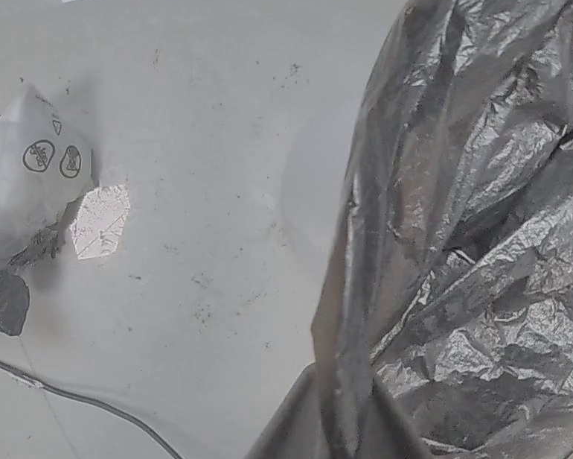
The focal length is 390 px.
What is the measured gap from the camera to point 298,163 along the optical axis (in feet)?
1.122

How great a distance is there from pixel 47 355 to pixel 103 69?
0.263 meters

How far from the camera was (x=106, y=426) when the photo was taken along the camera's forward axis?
36.2 cm

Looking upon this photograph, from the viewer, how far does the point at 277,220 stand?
0.350m

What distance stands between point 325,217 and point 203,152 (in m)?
0.127

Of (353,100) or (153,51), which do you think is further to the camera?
(353,100)

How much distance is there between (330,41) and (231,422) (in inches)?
15.45

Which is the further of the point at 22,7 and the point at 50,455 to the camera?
the point at 50,455

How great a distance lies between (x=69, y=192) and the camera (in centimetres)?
27.6

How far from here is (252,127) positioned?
326 mm

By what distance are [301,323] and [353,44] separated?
0.273 metres

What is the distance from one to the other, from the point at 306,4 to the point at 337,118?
110 mm

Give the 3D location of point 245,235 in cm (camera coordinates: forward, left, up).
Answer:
(34.7, 3.7, -0.6)

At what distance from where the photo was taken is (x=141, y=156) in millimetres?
313

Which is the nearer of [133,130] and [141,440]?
[133,130]

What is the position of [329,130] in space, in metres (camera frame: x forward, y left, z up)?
(0.341, -0.038, 0.090)

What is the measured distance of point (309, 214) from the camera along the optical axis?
1.165ft

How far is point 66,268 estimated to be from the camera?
1.050 ft

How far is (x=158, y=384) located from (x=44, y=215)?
19.3 centimetres

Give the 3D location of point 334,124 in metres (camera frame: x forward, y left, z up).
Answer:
(0.340, -0.043, 0.096)

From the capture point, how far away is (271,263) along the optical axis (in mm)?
358
